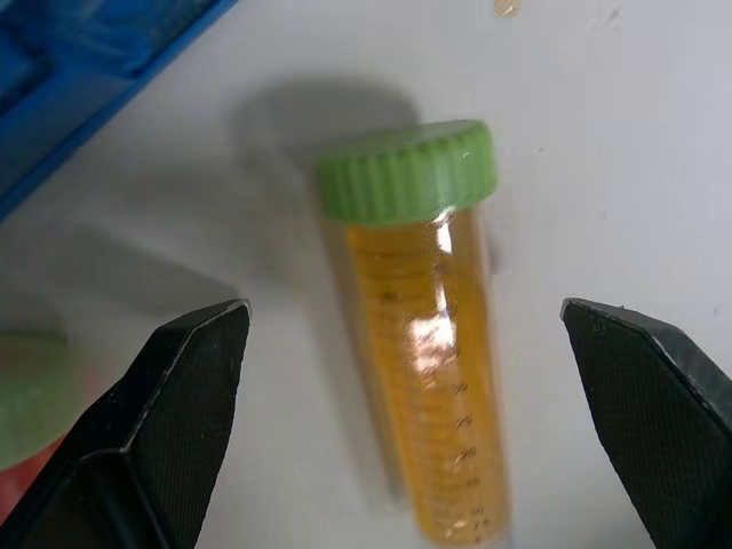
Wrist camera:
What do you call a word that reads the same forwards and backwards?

A palindrome

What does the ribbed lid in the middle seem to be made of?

It seems to be made of plastic.

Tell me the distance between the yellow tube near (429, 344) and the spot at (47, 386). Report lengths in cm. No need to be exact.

8 centimeters.

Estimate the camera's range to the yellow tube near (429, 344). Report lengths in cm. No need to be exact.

10 centimeters.

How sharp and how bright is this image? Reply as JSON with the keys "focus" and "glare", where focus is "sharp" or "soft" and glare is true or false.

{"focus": "soft", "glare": true}

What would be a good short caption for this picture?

Capped tube between gripper fingers

